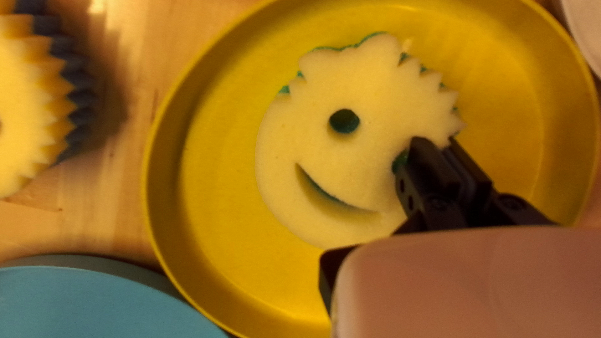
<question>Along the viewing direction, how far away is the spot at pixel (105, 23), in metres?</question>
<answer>Around 0.165 m.</answer>
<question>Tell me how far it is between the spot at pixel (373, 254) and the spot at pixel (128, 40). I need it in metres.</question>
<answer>About 0.163 m, straight-line.</answer>
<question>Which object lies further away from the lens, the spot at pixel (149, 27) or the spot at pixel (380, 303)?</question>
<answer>It would be the spot at pixel (149, 27).</answer>
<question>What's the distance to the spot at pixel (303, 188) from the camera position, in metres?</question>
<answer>Close to 0.165 m.</answer>
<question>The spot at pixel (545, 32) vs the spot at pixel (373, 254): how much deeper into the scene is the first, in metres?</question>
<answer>Looks like 0.082 m.</answer>
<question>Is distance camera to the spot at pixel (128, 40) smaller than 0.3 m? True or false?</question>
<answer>true</answer>
